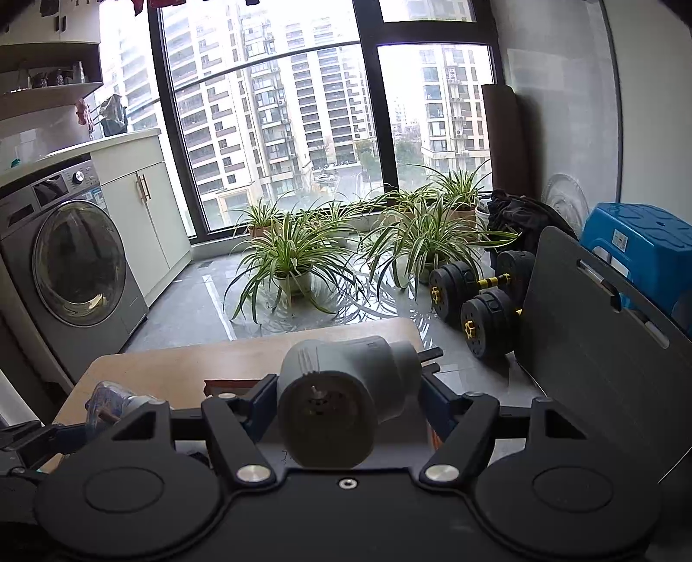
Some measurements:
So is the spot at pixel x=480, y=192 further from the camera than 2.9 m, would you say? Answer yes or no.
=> No
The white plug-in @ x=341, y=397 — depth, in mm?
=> 109 mm
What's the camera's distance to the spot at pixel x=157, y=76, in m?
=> 1.311 m
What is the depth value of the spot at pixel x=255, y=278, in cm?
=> 115.9 cm
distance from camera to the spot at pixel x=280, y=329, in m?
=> 1.114 m
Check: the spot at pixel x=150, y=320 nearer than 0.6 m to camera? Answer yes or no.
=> No
